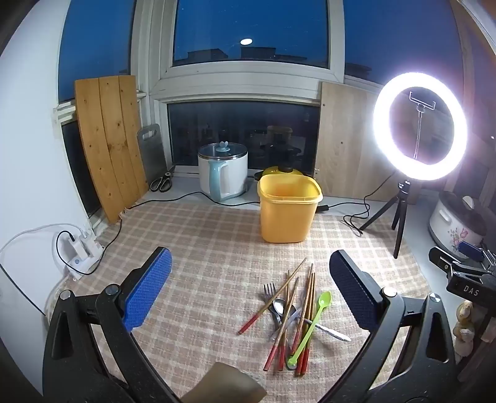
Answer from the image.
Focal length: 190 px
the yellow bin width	0.125 meters
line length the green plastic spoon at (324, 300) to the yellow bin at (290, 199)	0.221 meters
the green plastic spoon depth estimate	0.316 meters
